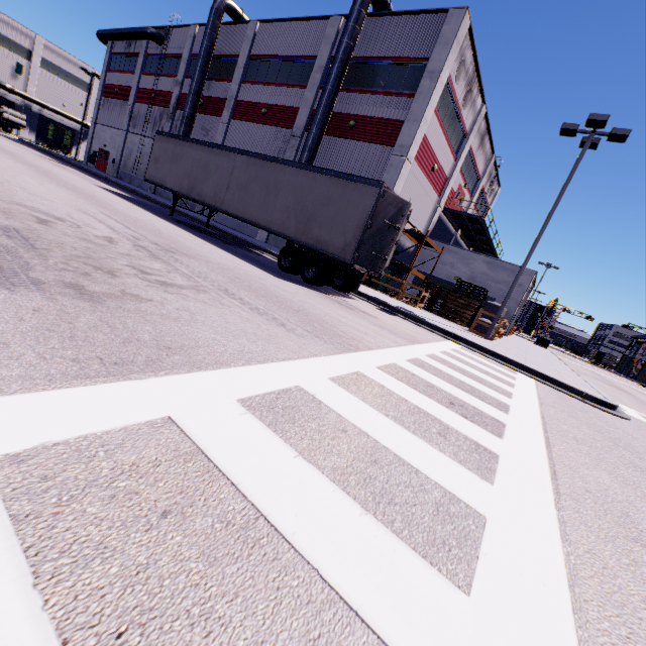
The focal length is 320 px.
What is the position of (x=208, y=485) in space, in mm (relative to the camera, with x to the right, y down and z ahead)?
(-600, 848, 1690)

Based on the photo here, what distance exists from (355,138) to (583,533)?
21616 millimetres

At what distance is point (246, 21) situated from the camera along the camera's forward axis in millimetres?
24844

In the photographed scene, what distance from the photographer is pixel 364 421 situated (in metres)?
3.07

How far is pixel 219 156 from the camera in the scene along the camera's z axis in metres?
15.0

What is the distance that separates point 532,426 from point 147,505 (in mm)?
5576

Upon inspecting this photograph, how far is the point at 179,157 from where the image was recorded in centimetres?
1684

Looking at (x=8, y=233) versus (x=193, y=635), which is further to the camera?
(x=8, y=233)

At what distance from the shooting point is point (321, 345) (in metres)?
4.93

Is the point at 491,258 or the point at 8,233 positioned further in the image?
the point at 491,258

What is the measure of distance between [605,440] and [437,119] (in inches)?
770

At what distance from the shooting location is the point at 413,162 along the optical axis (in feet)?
63.0

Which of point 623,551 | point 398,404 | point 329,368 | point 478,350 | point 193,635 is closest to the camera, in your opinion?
point 193,635

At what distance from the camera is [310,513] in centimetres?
177

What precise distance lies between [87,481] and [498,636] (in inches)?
79.4

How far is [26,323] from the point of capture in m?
2.47

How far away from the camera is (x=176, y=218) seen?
1728 centimetres

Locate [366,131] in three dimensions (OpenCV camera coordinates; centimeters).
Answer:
(265, -1154, 1948)

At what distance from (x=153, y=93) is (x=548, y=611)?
42.0 m

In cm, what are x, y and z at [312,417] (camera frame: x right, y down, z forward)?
(-9, 81, 277)

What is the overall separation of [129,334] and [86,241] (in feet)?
12.2

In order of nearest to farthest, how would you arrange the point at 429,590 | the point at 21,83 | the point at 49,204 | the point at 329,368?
the point at 429,590
the point at 329,368
the point at 49,204
the point at 21,83

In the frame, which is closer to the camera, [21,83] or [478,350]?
[478,350]
